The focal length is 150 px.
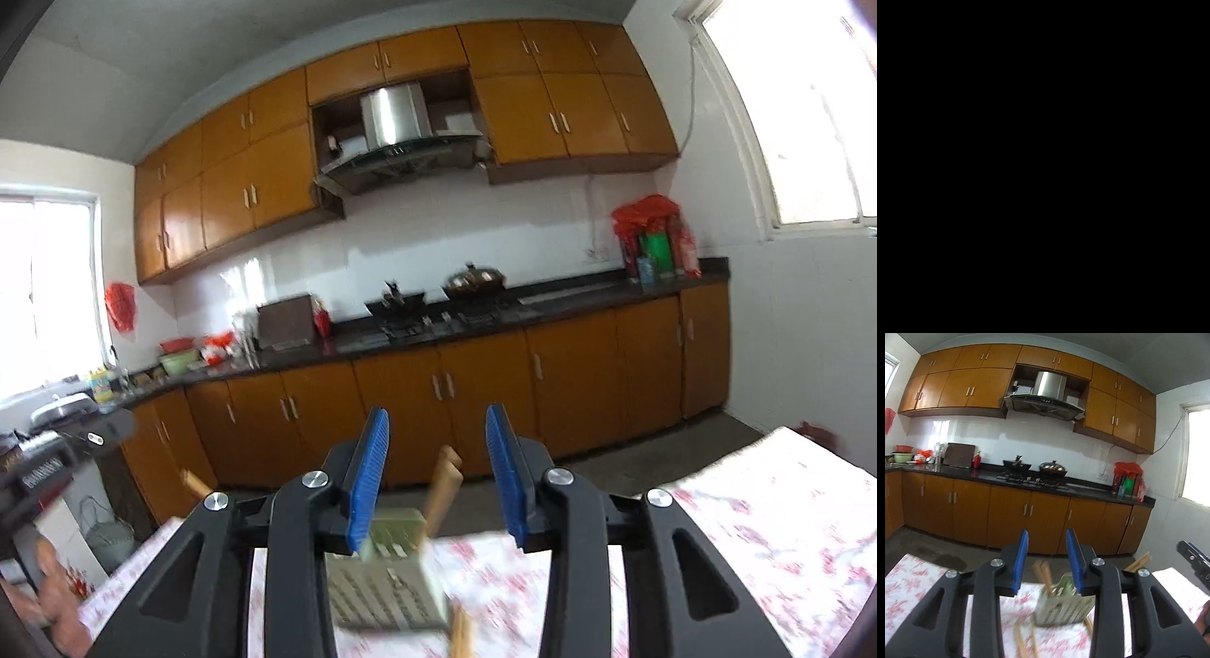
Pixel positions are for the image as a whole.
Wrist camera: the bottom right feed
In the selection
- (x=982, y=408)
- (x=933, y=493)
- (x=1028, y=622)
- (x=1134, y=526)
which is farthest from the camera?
(x=1134, y=526)

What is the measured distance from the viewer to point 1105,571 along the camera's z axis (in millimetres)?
67

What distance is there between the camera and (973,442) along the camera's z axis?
5.623ft

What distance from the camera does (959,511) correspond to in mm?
1316

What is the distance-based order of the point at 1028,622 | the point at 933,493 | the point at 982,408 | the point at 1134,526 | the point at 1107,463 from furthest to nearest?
the point at 1107,463, the point at 1134,526, the point at 982,408, the point at 933,493, the point at 1028,622

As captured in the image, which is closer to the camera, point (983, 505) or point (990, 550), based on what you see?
point (983, 505)

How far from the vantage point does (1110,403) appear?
1.488 meters

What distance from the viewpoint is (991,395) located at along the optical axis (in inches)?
50.82

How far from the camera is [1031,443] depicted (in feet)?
6.005

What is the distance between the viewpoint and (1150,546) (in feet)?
5.123

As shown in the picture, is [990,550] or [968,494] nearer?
[968,494]

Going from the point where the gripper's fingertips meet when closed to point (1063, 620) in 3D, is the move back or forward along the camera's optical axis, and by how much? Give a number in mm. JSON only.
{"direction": "forward", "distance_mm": 141}

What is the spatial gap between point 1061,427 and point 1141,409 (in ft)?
3.860

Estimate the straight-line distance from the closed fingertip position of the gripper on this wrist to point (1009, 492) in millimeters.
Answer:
1273

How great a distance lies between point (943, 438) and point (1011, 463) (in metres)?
1.155

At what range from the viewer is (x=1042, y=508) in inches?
56.56

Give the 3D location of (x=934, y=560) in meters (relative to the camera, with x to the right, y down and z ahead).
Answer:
(-1.036, 0.596, 1.032)

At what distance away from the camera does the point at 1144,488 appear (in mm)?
1646

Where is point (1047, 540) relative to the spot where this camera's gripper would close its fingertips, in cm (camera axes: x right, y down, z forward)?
(-0.4, 43.2, 139.8)

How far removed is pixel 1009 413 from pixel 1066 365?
0.931 meters

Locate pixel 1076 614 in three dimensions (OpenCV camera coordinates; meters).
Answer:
(0.066, 0.272, 0.271)

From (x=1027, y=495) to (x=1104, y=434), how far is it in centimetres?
112.8

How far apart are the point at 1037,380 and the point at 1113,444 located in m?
1.352

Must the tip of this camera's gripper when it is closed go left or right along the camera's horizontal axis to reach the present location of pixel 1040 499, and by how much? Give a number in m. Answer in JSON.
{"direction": "left", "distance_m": 0.063}

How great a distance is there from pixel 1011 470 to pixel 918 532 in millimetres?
1356

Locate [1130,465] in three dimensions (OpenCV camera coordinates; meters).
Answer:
(1.183, -0.423, 1.935)

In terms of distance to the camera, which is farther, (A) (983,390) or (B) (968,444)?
(B) (968,444)
